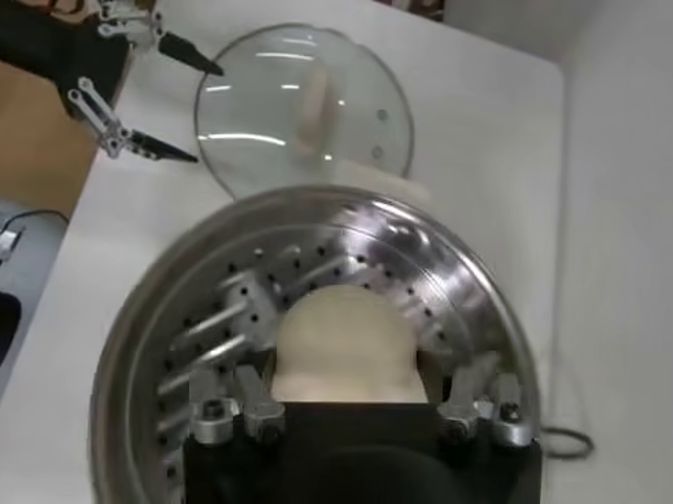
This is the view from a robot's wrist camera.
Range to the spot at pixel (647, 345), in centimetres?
Approximately 44.8 cm.
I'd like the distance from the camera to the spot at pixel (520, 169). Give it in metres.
Approximately 0.626 m.
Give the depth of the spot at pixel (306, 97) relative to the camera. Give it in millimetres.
Approximately 506 mm.
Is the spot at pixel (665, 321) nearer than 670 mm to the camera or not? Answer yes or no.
Yes.
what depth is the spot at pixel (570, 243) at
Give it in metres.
Approximately 0.598 m.
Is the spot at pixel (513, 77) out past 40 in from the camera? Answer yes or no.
No.
